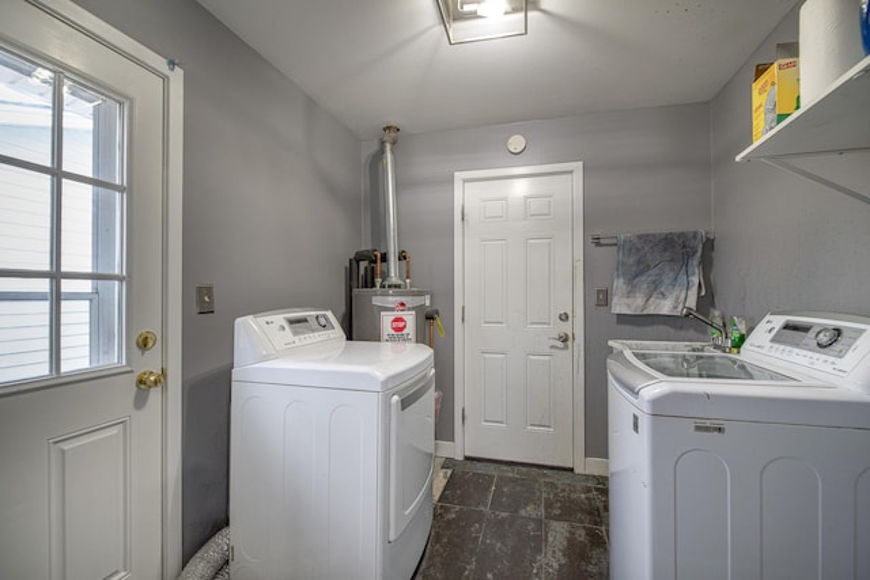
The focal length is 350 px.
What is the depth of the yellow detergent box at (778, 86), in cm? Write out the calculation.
Opposite edges: (795, 42), (752, 142)
Actual span ≈ 31.6 cm
Apparent span = √((795 - 752)² + (142 - 42)²) = 109 px
Distance = focal length × actual span / apparent span = 350 × 31.6 / 109 = 101.5 cm
